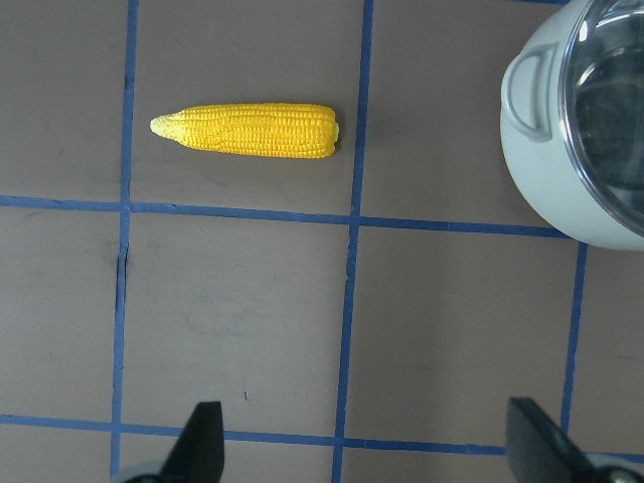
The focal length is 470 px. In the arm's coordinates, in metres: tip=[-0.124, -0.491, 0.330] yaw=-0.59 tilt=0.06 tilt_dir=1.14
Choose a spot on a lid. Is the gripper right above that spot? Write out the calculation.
Lid: at (602, 67)
Going straight down, the gripper lands at: (339, 283)
Gap right in the image ≈ 0.244 m
Gap up in the image ≈ 0.205 m
Image right, in the arm's axes = (cos(yaw), sin(yaw)) = (cos(-0.59), sin(-0.59)) = (0.831, -0.556)
Image up, in the arm's axes = (-sin(yaw), cos(yaw)) = (0.556, 0.831)
Move = gap right × image right + gap up × image up = 0.244 × (0.831, -0.556) + 0.205 × (0.556, 0.831) = (0.317, 0.035) m
Goal = tip + move = (-0.124, -0.491) + (0.317, 0.035) = (0.193, -0.456) m
Distance to move = √(0.317² + 0.035²) = 0.319 m
Lined up (within 0.02 m)? 0.319 ≥ 0.02, so no
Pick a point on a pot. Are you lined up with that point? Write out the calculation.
Pot: at (574, 85)
Going straight down, the gripper lands at: (339, 283)
Gap right in the image ≈ 0.171 m
Gap up in the image ≈ 0.164 m
Image right, in the arm's axes = (cos(yaw), sin(yaw)) = (cos(-0.59), sin(-0.59)) = (0.831, -0.556)
Image up, in the arm's axes = (-sin(yaw), cos(yaw)) = (0.556, 0.831)
Move = gap right × image right + gap up × image up = 0.171 × (0.831, -0.556) + 0.164 × (0.556, 0.831) = (0.233, 0.041) m
Goal = tip + move = (-0.124, -0.491) + (0.233, 0.041) = (0.109, -0.450) m
Distance to move = √(0.233² + 0.041²) = 0.237 m
Lined up (within 0.02 m)? 0.237 ≥ 0.02, so no
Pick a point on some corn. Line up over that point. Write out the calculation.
Corn: at (283, 130)
Going straight down, the gripper lands at: (339, 283)
Gap right in the image ≈ -0.053 m
Gap up in the image ≈ 0.150 m
Image right, in the arm's axes = (cos(yaw), sin(yaw)) = (cos(-0.59), sin(-0.59)) = (0.831, -0.556)
Image up, in the arm's axes = (-sin(yaw), cos(yaw)) = (0.556, 0.831)
Move = gap right × image right + gap up × image up = -0.053 × (0.831, -0.556) + 0.150 × (0.556, 0.831) = (0.039, 0.154) m
Goal = tip + move = (-0.124, -0.491) + (0.039, 0.154) = (-0.085, -0.337) m
Distance to move = √(0.039² + 0.154²) = 0.159 m
Lined up to begin with (within 0.02 m)? 0.159 ≥ 0.02, so no
